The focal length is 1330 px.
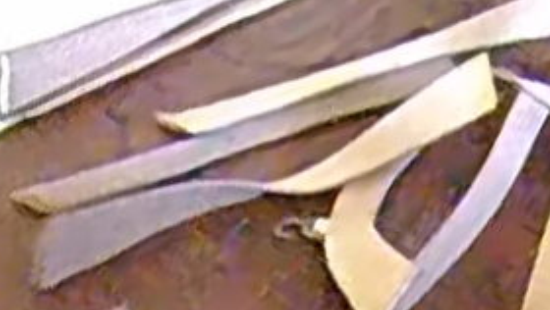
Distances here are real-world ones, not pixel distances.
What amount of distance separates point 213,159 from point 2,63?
0.094 meters

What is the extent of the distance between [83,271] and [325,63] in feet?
0.491

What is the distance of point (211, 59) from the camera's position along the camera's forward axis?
56.6 centimetres

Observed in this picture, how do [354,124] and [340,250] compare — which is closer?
[340,250]

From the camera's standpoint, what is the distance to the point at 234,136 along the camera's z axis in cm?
52.5

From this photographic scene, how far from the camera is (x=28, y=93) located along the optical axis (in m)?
0.542

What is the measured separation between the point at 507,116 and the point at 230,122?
11.0 cm

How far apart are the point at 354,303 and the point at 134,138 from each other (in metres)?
0.135

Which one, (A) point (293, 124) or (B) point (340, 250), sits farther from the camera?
(A) point (293, 124)

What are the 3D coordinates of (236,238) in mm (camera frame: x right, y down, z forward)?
(-14, 30, 473)

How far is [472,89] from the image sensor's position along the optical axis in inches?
19.61

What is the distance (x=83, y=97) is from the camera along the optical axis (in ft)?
1.775

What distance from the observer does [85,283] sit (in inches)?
18.38

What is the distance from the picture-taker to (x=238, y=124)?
1.736 ft

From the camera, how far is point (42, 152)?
1.705ft

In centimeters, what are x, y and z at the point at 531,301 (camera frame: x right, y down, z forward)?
(8.5, 4.9, 43.8)

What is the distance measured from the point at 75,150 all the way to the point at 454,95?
14.7 cm

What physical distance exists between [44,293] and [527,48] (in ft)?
0.772

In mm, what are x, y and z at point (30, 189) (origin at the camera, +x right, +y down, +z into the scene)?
(-91, 13, 501)

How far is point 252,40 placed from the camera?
1.912ft
